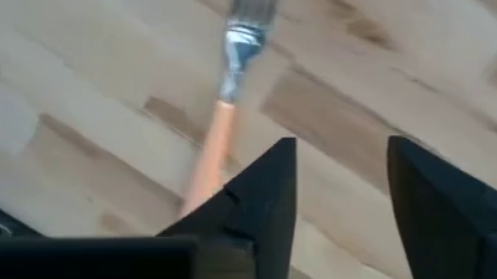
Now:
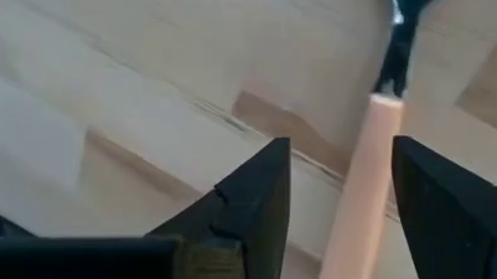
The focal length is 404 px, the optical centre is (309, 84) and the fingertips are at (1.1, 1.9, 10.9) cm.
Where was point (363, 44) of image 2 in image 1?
[212, 75]
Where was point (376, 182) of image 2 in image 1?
[216, 148]
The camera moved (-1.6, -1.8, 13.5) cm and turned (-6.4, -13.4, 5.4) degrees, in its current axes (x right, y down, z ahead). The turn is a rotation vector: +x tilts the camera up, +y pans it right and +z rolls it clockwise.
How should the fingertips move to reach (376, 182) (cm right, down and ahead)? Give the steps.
Match in image 1: (216, 148)
Lens distortion: small
Corrected for the turn = (216, 148) rotated by (6.4, 13.4, -5.4) degrees = (317, 105)
Parallax in y = 105 − 182 = -77 px
Pixels from centre = 105 − 84 = 21 px
Depth = (focal length × move down − pixels from centre × move ahead) ÷ parallax = (404 × (-1.8) − 21 × 13.5) ÷ (-77) = (-727.2 − 283.5) ÷ (-77) = -1010.7 ÷ (-77) = 13.1 cm
Right of the camera = (x − centre x) × depth ÷ focal length = (376 − 309) × 13.1 ÷ 404 = 2.2 cm
Down from the camera = (y − centre y) × depth ÷ focal length = (182 − 84) × 13.1 ÷ 404 = 3.2 cm
From the fingertips = (right, down, depth) − fingertips = (2.2, 3.2, 13.1) − (1.1, 1.9, 10.9) = (1.1, 1.3, 2.2) cm
Between the fingers? no
